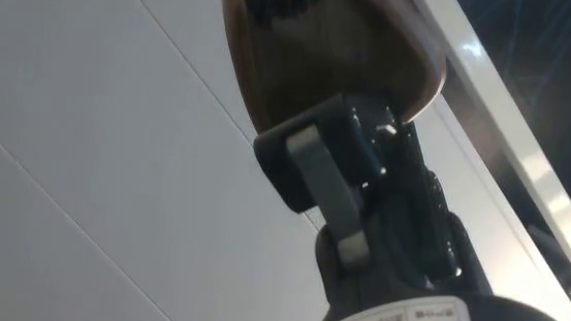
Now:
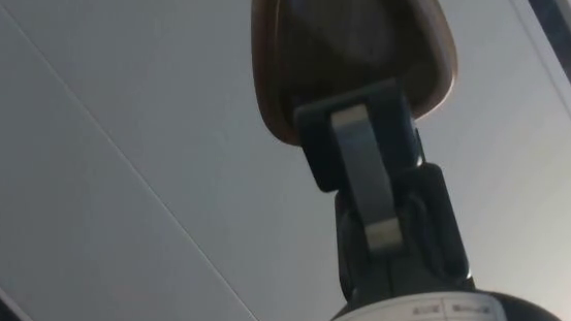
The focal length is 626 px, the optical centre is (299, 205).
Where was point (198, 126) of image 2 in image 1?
[118, 155]
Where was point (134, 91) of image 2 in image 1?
[54, 126]
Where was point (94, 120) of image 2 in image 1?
[15, 156]
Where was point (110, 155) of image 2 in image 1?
[33, 188]
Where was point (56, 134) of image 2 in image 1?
out of view
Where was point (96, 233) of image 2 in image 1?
[23, 266]
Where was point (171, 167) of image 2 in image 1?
[95, 196]
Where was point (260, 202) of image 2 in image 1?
[183, 222]
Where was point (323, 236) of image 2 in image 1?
[244, 249]
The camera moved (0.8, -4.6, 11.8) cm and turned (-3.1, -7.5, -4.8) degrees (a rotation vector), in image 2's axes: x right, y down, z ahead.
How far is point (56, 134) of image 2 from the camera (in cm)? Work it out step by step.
Match in image 1: out of view, so can't triangulate
Depth ≈ 127.3 cm
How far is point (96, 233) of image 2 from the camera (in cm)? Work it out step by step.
Match in image 1: (23, 266)
Lens distortion: small
Corrected for the turn = (23, 266) rotated by (3.1, 7.5, 4.8) degrees = (114, 211)
Disparity in y = 211 - 233 = -22 px
Pixels from centre = 211 - 205 = 6 px
Depth = (focal length × move down - pixels from centre × move ahead) / disparity = (626 × (-4.6) - 6 × 11.8) / (-22) = (-2879.6 - 70.8) / (-22) = -2950.4 / (-22) = 134.1 cm
